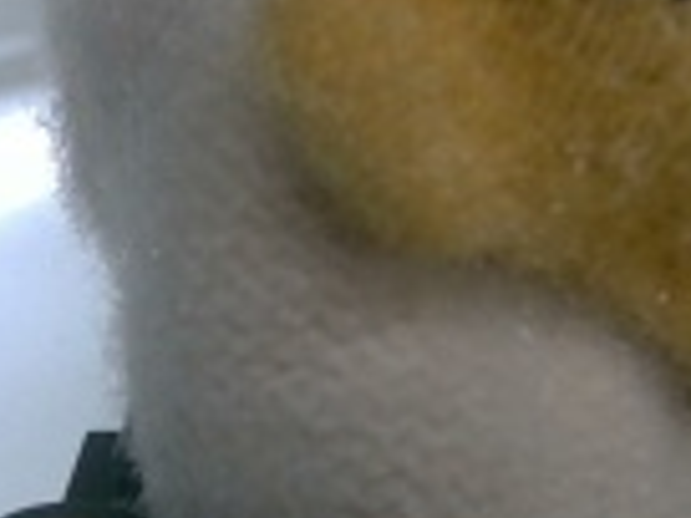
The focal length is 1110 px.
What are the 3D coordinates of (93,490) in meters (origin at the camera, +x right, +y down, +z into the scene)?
(-0.021, 0.020, 0.091)

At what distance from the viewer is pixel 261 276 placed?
66 mm

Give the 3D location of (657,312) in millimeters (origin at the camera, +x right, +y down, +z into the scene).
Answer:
(19, 3, 68)

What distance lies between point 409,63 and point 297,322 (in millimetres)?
16

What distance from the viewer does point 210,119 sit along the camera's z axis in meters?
0.068

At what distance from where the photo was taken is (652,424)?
68mm

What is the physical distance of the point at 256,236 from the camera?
66mm

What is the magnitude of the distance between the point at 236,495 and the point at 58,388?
192mm

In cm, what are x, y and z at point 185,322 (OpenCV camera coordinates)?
(-1.0, 0.4, 6.8)

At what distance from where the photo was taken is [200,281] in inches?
2.67

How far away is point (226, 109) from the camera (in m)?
0.068

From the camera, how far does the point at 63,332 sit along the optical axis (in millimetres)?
252

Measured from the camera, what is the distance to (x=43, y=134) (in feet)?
0.865

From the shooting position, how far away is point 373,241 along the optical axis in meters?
0.064
